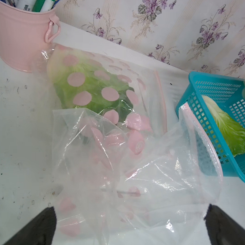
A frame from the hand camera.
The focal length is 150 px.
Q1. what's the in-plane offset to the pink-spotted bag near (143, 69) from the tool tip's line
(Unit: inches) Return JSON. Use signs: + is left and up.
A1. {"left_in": -1.4, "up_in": 0.8}

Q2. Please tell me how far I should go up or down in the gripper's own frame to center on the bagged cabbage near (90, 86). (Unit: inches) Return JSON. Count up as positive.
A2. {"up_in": 1.4}

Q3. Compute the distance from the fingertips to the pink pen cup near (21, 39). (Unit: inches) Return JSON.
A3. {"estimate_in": 11.6}

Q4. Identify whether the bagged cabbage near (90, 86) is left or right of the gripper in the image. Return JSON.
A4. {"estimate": "left"}

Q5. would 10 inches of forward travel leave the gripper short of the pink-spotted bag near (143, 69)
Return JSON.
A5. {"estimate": true}

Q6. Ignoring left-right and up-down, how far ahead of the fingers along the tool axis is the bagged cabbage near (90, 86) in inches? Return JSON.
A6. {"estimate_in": 6.3}

